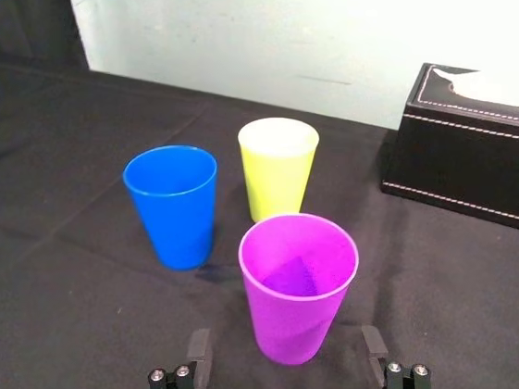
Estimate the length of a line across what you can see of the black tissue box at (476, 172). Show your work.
Physical span ≈ 10.0 cm
Edges: (466, 213), (495, 104)
Span in the image = √((495 - 466)² + (213 - 104)²) = 113 px
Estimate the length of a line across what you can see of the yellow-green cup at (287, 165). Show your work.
Physical span ≈ 5.5 cm
Edges: (244, 172), (312, 162)
Span in the image = √((312 - 244)² + (172 - 162)²) = 69 px
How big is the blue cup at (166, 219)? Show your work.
Physical span ≈ 9.2 cm
Edges: (164, 264), (171, 145)
Span in the image = √((171 - 164)² + (264 - 145)²) = 119 px
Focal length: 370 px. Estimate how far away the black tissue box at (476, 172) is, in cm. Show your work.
Depth = focal length · physical span / span in the image = 370 · 10.0 / 113 = 32.7 cm
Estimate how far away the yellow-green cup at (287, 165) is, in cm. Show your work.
Depth = focal length · physical span / span in the image = 370 · 5.5 / 69 = 29.5 cm
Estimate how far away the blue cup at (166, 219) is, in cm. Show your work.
Depth = focal length · physical span / span in the image = 370 · 9.2 / 119 = 28.6 cm
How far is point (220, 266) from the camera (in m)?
0.295
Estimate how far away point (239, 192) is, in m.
0.373
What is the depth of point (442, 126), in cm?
31.0
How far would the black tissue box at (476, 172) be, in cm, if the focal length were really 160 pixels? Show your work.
Depth = focal length · physical span / span in the image = 160 · 10.0 / 113 = 14.2 cm
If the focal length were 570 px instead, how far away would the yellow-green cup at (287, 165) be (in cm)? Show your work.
Depth = focal length · physical span / span in the image = 570 · 5.5 / 69 = 45.4 cm
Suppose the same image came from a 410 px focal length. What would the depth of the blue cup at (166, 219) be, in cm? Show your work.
Depth = focal length · physical span / span in the image = 410 · 9.2 / 119 = 31.7 cm
